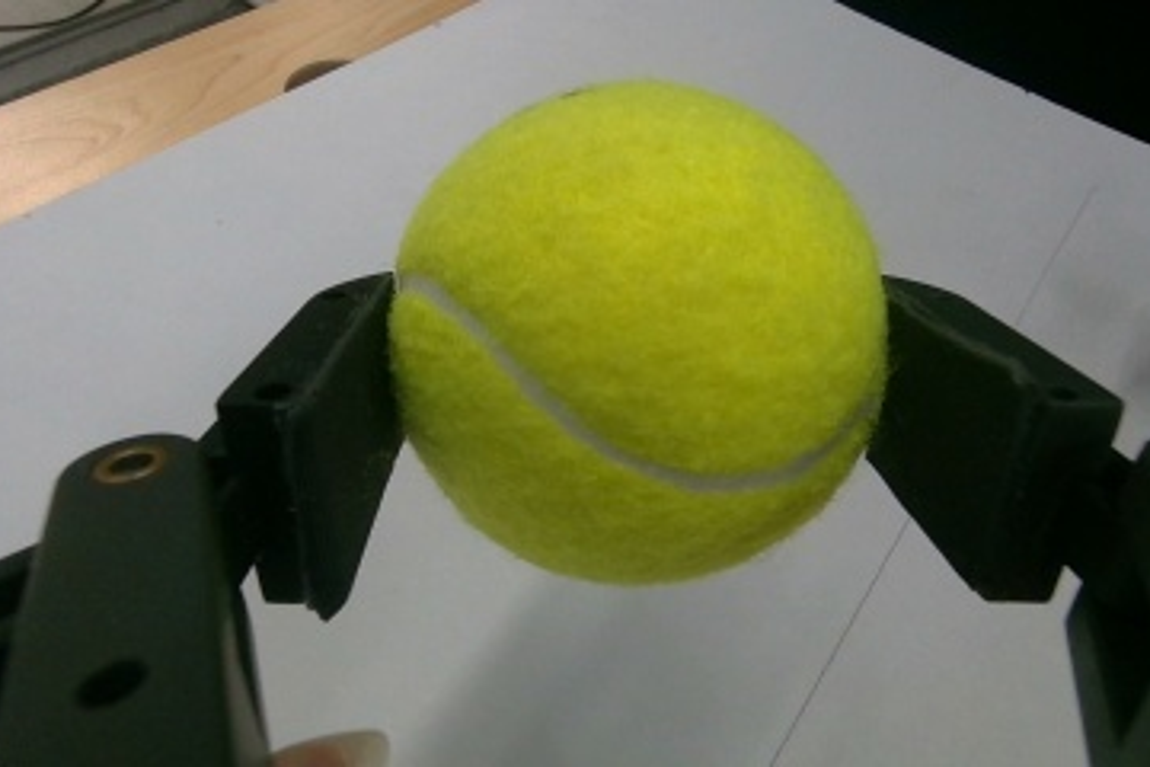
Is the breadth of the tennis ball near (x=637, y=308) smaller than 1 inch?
no
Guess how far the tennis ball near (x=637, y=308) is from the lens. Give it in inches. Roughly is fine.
The camera is 3 inches from the tennis ball near (x=637, y=308).
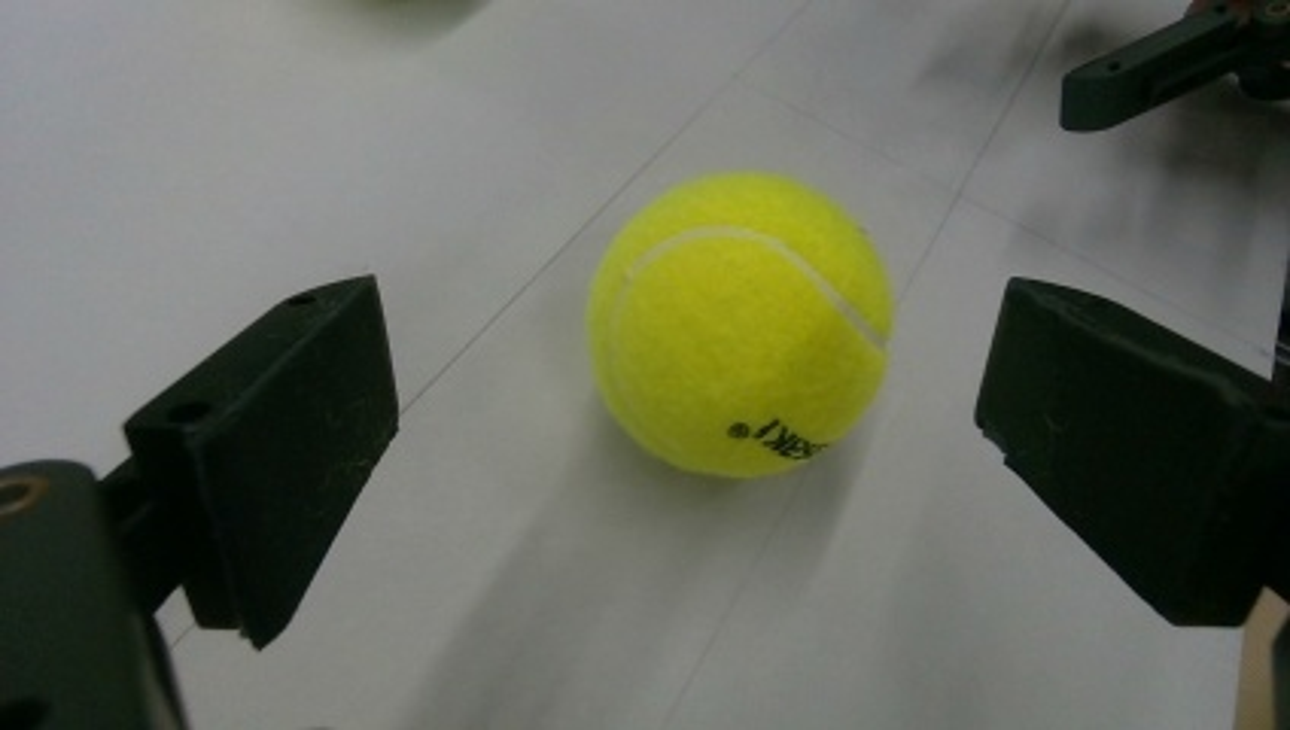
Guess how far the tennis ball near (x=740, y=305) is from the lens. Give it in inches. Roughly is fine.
The camera is 5 inches from the tennis ball near (x=740, y=305).
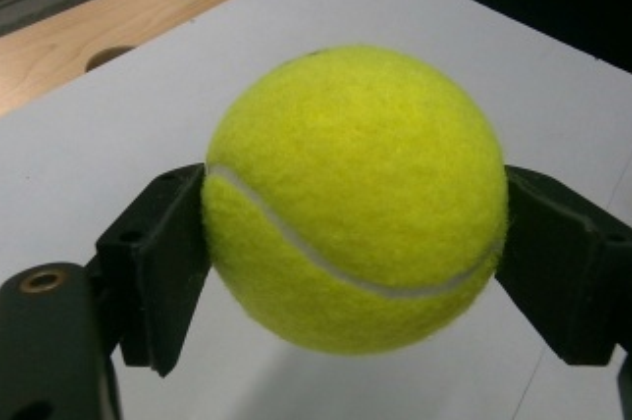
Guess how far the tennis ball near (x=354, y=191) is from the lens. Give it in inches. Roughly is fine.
The camera is 3 inches from the tennis ball near (x=354, y=191).
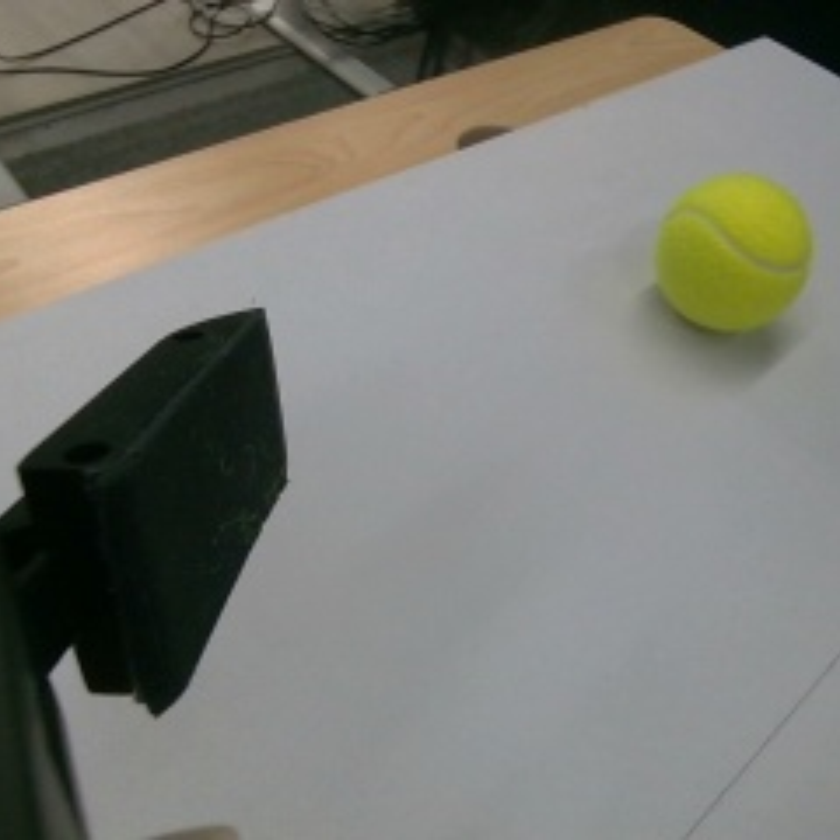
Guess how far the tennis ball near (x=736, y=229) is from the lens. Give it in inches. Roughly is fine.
The camera is 12 inches from the tennis ball near (x=736, y=229).
